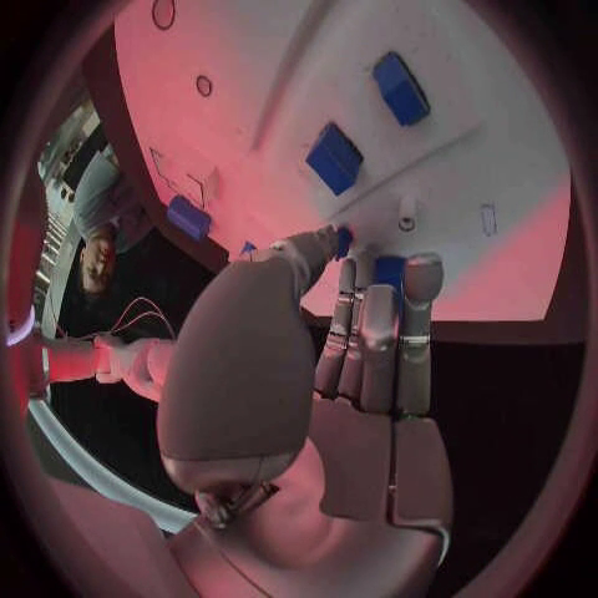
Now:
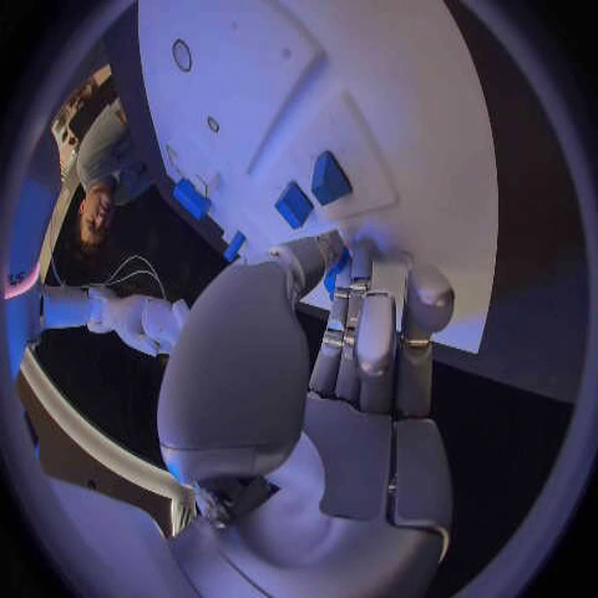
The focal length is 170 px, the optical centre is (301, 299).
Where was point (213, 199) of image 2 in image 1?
[213, 214]
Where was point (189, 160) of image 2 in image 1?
[179, 159]
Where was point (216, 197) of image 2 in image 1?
[215, 209]
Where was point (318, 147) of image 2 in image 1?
[373, 52]
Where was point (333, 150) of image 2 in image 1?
[398, 49]
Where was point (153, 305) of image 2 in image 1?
[160, 347]
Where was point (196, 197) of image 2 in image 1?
[192, 213]
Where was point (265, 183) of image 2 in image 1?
[283, 151]
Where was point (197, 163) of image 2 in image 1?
[188, 161]
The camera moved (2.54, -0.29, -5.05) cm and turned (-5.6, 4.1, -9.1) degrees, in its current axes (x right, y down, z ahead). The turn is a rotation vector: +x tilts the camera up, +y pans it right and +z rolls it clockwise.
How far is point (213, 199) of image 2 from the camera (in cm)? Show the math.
Same point in image 1: (213, 214)
Lens distortion: too large to triangulate
Depth by eye ≈ 23.1 cm
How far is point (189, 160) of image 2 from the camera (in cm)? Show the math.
Same point in image 1: (179, 159)
Lens distortion: too large to triangulate
Depth by eye ≈ 14.2 cm
